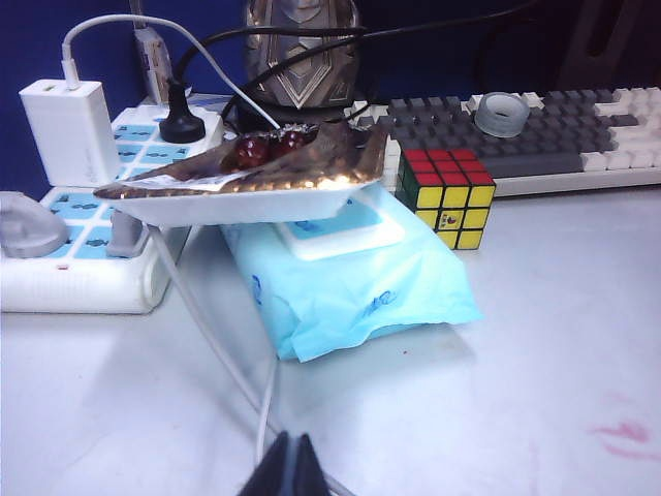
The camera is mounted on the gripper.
Prompt: If a spotlight crossed the photo starting at the left edge, would it light the power strip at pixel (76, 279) before or after lighting the centre?
Response: before

Prompt: From the camera's viewpoint, would 'go right of the power strip' be a good hint for finding the light-blue tissue pack?
Response: yes

